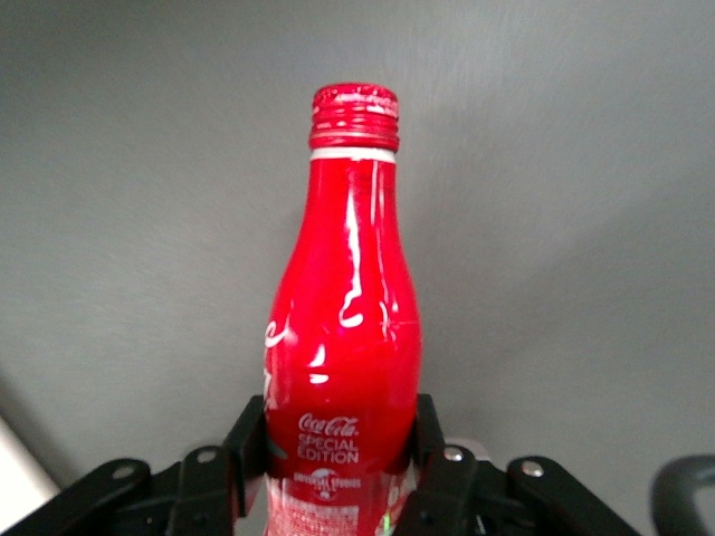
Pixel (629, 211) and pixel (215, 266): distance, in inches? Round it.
8 in.
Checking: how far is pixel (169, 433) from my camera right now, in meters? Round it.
0.23 m.
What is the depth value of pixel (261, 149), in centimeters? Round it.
21 cm.
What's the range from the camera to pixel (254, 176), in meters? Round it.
0.22 m.
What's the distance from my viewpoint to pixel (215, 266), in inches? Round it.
9 in.
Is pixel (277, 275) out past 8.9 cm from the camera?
Yep.
